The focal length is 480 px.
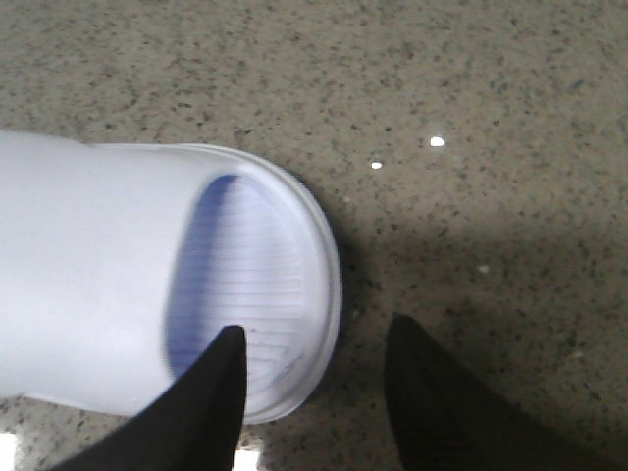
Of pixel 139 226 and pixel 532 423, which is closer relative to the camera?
pixel 532 423

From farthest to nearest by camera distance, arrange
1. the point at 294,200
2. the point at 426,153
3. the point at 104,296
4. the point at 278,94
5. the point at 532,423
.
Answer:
the point at 278,94
the point at 426,153
the point at 294,200
the point at 104,296
the point at 532,423

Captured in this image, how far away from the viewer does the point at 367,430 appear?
0.158 meters

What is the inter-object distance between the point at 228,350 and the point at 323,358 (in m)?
0.052

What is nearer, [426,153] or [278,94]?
[426,153]

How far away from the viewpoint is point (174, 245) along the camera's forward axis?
14.6 cm

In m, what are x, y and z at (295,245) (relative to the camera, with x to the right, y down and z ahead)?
(-0.007, 0.007, 0.159)

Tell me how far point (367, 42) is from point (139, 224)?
0.123 metres

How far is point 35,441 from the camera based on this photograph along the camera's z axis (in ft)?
0.592

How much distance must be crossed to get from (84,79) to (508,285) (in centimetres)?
20.9

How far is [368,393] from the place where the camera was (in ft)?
0.529

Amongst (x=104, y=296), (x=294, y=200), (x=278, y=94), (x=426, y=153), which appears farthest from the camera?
(x=278, y=94)

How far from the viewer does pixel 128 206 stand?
0.151m

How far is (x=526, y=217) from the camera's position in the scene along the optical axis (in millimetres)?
170

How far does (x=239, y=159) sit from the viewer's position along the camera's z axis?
17.4cm

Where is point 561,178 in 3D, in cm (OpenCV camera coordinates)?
(8.6, -1.7, 17.1)

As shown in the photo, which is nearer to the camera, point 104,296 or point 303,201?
point 104,296

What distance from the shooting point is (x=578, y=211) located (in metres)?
0.167

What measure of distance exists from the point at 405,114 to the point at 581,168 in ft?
0.217

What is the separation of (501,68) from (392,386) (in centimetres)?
13.8

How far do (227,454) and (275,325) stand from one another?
0.065 metres

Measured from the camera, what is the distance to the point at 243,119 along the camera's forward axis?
0.677 feet

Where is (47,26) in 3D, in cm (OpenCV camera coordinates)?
(-13.9, -10.2, 24.9)
